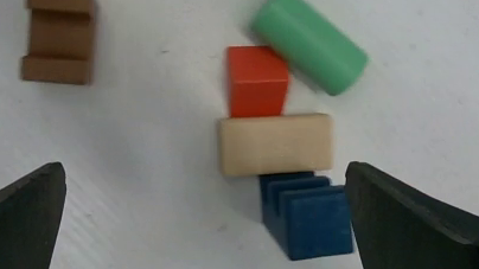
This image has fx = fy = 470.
How far do I shift left or right to line up with the green cylinder? A rough figure will do. Right: 4 centimeters
What is the lateral distance, with direction, from the gripper tips to the brown notched block at (64, 14)? A rough figure will do. Left: 7 centimeters
Out of the red cube and the blue block at (306, 211), which is closer to the end effector? The blue block
Robot, how far are your fingertips from the plain wood block at (272, 145)? A rough figure will do. 10 centimeters
what is distance of the green cylinder to the camera
A rough figure will do. 23 centimeters
